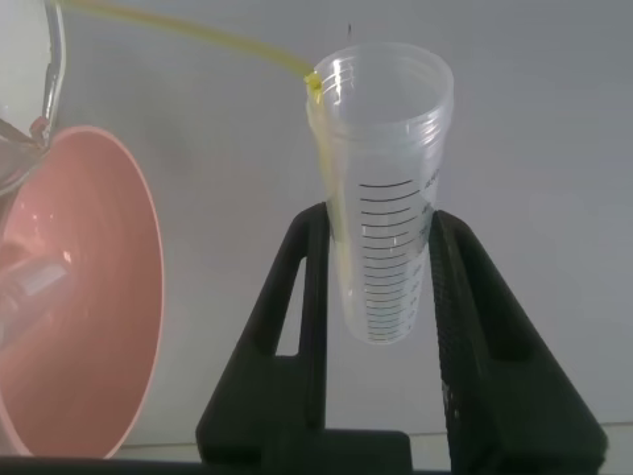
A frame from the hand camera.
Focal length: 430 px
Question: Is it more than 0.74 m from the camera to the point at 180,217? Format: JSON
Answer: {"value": false}

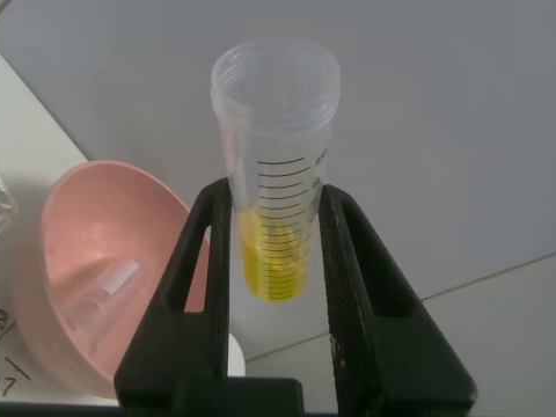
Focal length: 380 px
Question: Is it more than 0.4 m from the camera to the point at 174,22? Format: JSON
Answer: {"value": false}

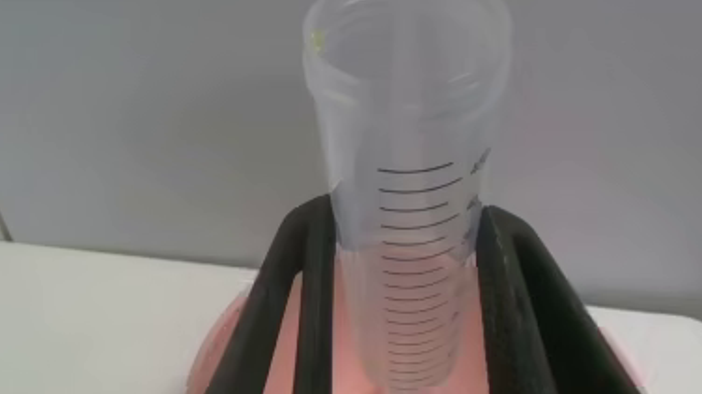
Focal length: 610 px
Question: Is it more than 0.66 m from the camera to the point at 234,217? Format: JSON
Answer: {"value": false}

